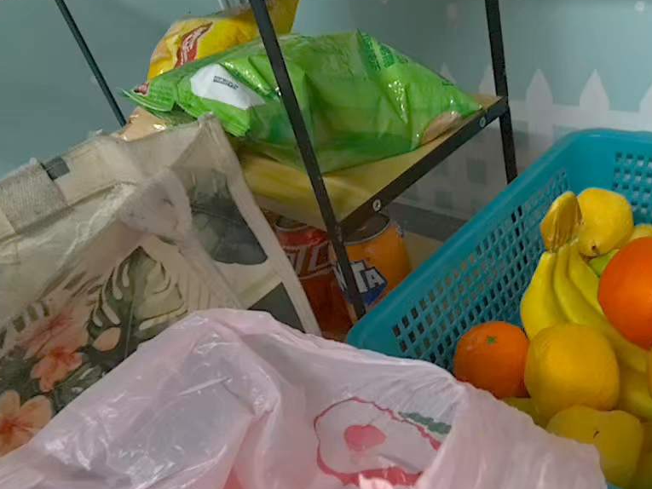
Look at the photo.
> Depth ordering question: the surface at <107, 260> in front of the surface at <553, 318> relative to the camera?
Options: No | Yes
Yes
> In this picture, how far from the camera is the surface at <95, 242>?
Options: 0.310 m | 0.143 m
0.310 m
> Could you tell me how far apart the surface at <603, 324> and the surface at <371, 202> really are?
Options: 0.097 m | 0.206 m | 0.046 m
0.206 m
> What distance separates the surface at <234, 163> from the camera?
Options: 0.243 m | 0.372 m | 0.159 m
0.372 m
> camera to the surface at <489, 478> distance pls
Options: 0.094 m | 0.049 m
0.094 m
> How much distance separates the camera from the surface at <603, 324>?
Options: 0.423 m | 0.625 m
0.423 m
